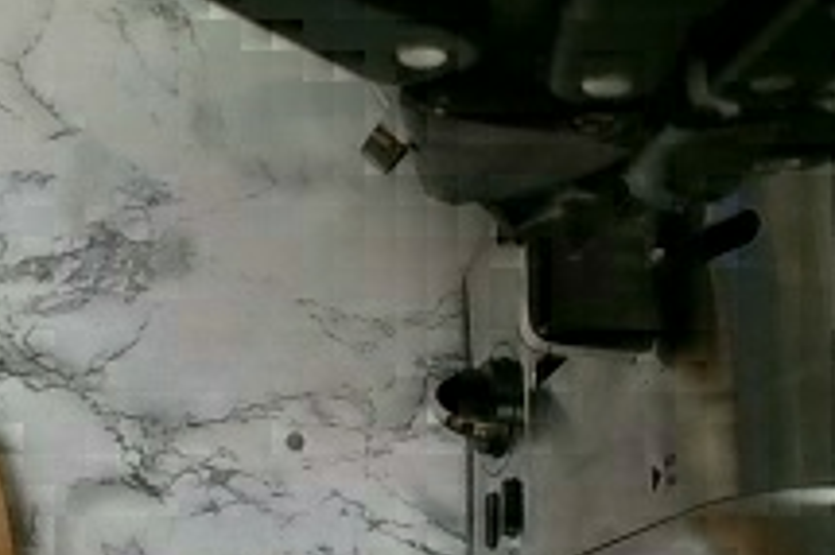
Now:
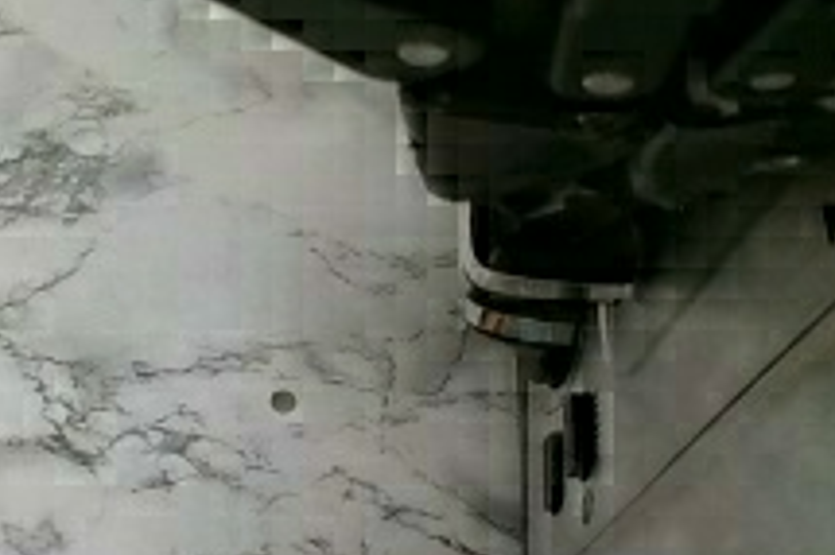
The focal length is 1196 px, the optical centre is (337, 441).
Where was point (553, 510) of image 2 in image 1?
[490, 547]
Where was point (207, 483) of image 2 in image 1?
[244, 507]
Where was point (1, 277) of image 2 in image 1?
[83, 349]
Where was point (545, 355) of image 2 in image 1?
[488, 444]
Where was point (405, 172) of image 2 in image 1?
[383, 243]
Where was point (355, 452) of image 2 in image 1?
[347, 478]
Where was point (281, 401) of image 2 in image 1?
[294, 441]
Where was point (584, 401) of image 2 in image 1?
[514, 485]
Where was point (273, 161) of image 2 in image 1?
[280, 240]
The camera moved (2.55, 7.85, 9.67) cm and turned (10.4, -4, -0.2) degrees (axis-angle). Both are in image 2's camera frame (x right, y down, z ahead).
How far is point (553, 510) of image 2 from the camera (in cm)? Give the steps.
Same point in image 1: (490, 547)
Lens distortion: small
Without the rotation = (490, 547) rotated by (-10.4, 4, 0.2) degrees = (582, 775)
Parallax in y = 775 - 510 = 265 px
Pixels from centre = 775 - 441 = 334 px
Depth = (focal length * move down - pixels from centre * move ahead) / parallax = (1196 * 7.85 - 334 * 9.67) / 265 = (9388.6 - 3229.78) / 265 = 6158.82 / 265 = 23.2 cm
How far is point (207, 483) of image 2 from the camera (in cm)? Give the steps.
Same point in image 1: (244, 507)
Lens distortion: small
Without the rotation = (244, 507) rotated by (-10.4, 4, 0.2) degrees = (326, 729)
Parallax in y = 729 - 483 = 246 px
Pixels from centre = 729 - 441 = 288 px
Depth = (focal length * move down - pixels from centre * move ahead) / parallax = (1196 * 7.85 - 288 * 9.67) / 246 = (9388.6 - 2784.96) / 246 = 6603.64 / 246 = 26.8 cm
